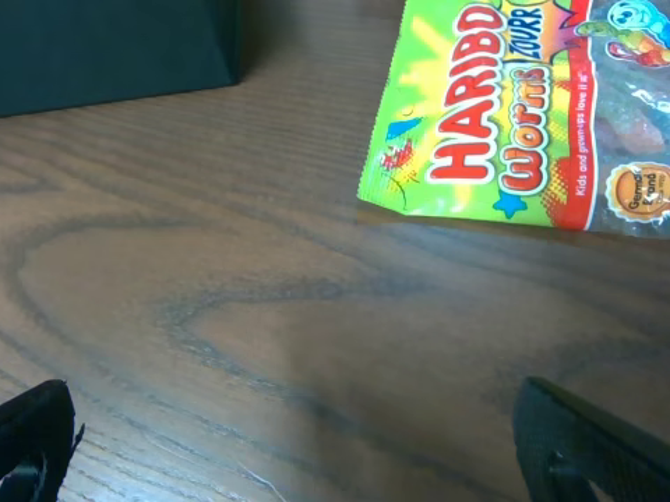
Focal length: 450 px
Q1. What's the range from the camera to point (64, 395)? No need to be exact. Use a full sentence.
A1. In camera coordinates, point (64, 395) has a depth of 9 centimeters.

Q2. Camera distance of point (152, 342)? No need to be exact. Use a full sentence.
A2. Point (152, 342) lies at roughly 19 centimeters from the camera.

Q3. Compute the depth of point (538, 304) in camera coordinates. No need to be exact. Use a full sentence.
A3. Point (538, 304) lies at roughly 18 centimeters from the camera.

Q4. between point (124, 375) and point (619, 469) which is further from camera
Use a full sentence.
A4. Of point (124, 375) and point (619, 469), the one farther from the camera is point (124, 375).

